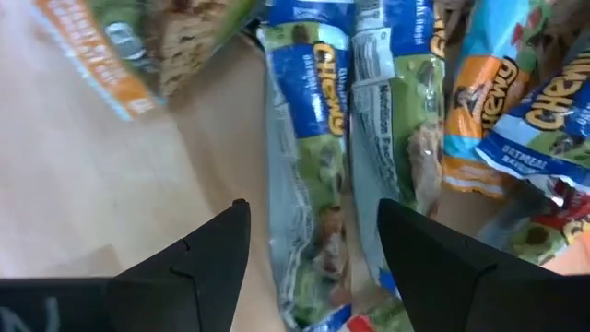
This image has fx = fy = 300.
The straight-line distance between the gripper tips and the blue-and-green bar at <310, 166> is 1.9 centimetres.
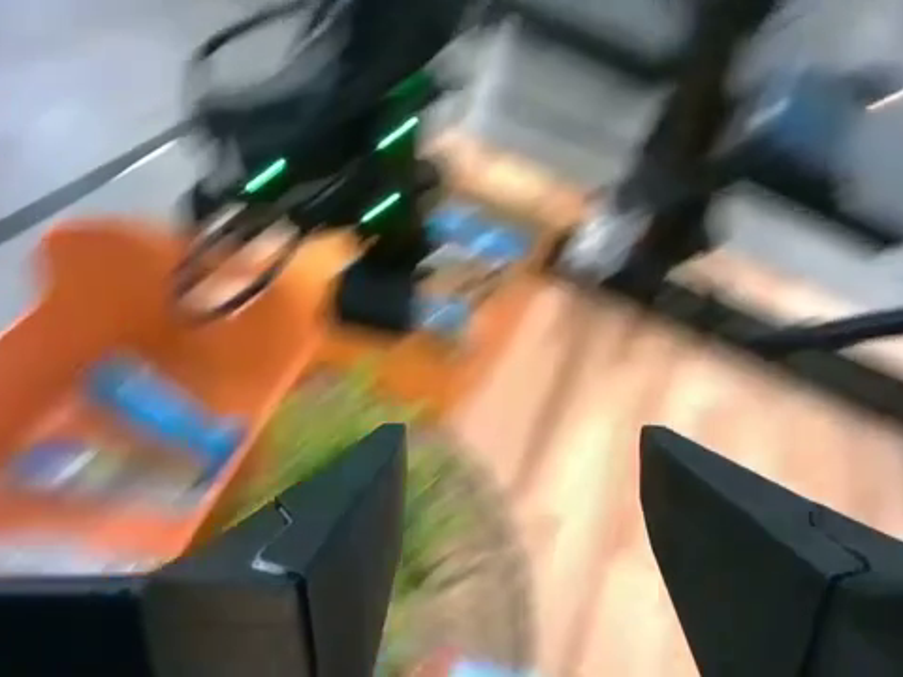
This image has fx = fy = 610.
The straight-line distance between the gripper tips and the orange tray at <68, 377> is 41.6 centimetres.
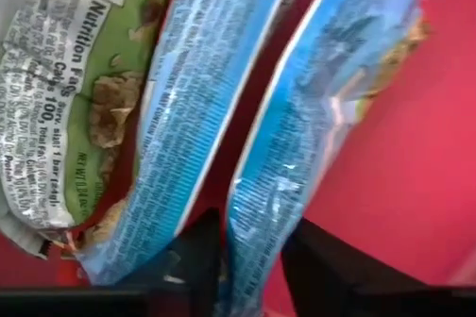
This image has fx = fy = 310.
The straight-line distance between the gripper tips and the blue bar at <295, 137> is 4.4 centimetres.
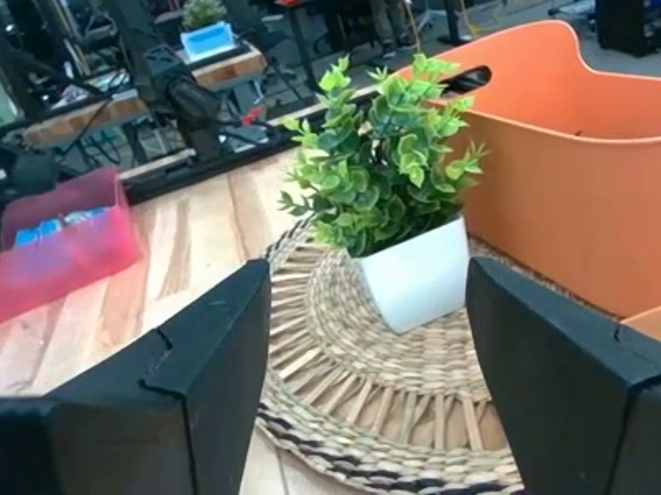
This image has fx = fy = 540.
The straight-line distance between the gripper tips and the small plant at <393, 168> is 18.2 centimetres.
